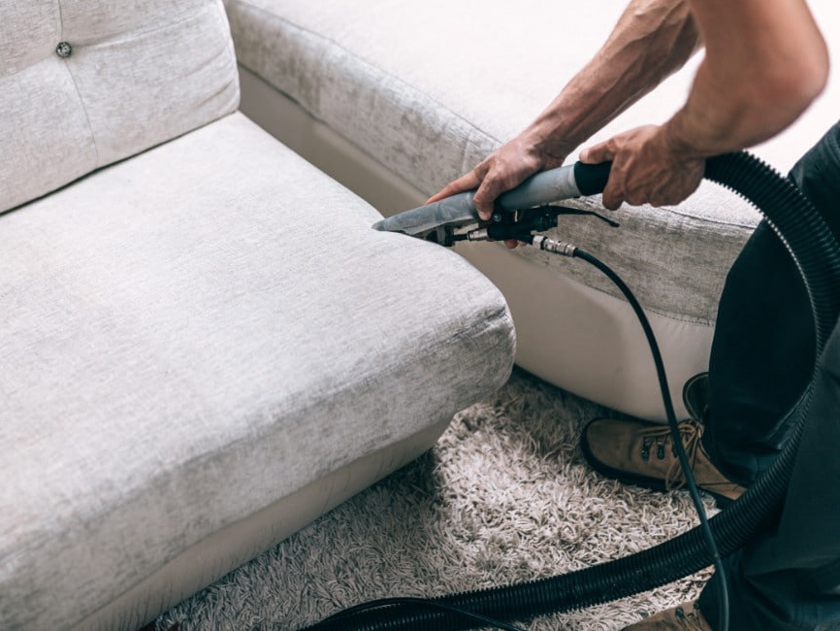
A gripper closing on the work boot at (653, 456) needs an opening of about 0.3 feet.
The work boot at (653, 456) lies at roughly 6.9 feet from the camera.
